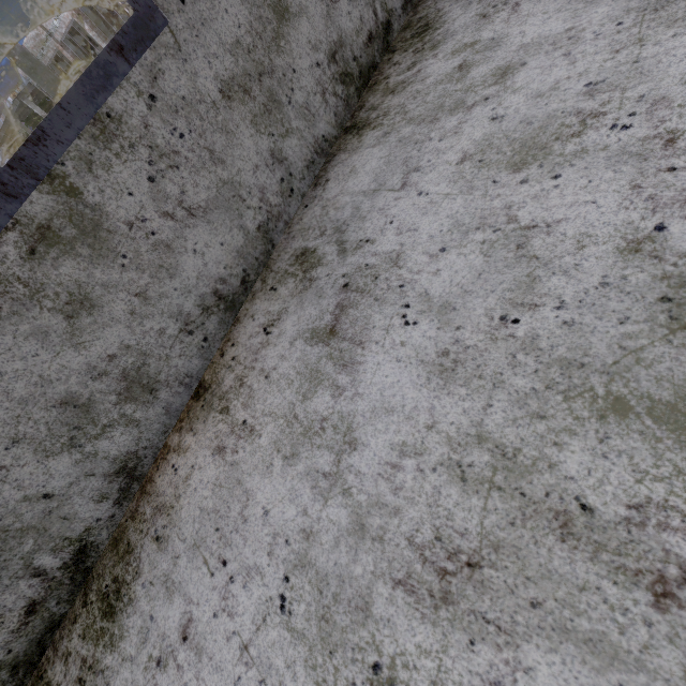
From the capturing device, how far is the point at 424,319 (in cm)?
104

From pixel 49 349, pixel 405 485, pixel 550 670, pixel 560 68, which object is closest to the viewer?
pixel 550 670

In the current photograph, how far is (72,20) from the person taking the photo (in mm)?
19469

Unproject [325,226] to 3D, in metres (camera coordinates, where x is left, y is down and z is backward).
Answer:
(0.08, -0.53, -1.56)

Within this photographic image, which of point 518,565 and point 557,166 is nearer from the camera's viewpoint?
point 518,565

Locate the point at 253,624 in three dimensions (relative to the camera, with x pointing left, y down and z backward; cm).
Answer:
(24, 74, -90)

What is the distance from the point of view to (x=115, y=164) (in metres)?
1.17

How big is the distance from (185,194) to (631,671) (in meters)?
1.75

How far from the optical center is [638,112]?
0.97m

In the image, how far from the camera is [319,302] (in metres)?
1.34

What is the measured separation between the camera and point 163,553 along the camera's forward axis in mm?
1190

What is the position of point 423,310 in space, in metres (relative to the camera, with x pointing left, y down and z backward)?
(-0.25, -0.10, -1.06)

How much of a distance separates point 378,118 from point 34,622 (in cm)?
256

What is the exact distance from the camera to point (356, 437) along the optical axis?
3.24 feet

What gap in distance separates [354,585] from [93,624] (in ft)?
3.55

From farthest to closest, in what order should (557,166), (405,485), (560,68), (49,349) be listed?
(560,68) → (49,349) → (557,166) → (405,485)

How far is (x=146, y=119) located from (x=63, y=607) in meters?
1.84

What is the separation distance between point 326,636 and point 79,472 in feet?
3.48

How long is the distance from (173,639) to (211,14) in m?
2.15

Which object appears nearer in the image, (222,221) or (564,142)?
(564,142)

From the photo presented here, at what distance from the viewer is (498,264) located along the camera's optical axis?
39.1 inches

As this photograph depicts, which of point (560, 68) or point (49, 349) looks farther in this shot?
point (560, 68)

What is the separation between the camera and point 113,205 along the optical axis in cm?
119
